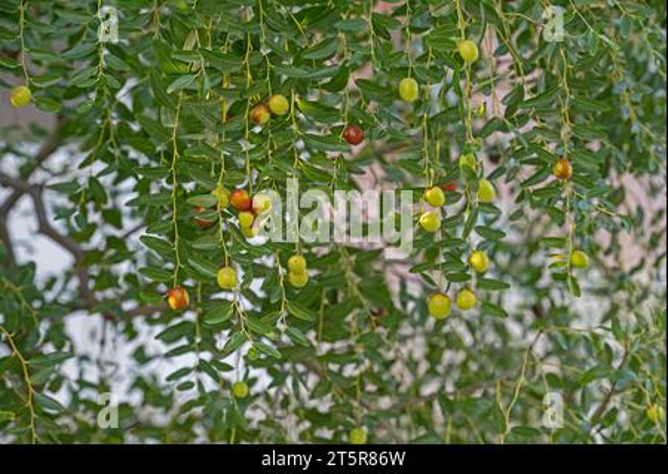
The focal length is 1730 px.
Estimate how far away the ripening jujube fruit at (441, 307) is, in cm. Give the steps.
Edges: (439, 292), (439, 319)
Real span ≈ 3.1 cm
Span in the image = 319 − 292 = 27 px
Distance = focal length × real span / span in the image = 1730 × 3.1 / 27 = 198.6 cm
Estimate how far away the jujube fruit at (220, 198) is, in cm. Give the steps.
Edges: (220, 184), (220, 208)
Real span ≈ 2.6 cm
Span in the image = 208 − 184 = 24 px
Distance = focal length × real span / span in the image = 1730 × 2.6 / 24 = 187.4 cm
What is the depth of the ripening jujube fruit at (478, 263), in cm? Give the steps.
Edges: (478, 250), (478, 272)
Real span ≈ 2.5 cm
Span in the image = 272 − 250 = 22 px
Distance = focal length × real span / span in the image = 1730 × 2.5 / 22 = 196.6 cm
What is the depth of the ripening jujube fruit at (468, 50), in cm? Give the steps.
Edges: (468, 39), (468, 64)
Real span ≈ 2.6 cm
Span in the image = 64 − 39 = 25 px
Distance = focal length × real span / span in the image = 1730 × 2.6 / 25 = 179.9 cm
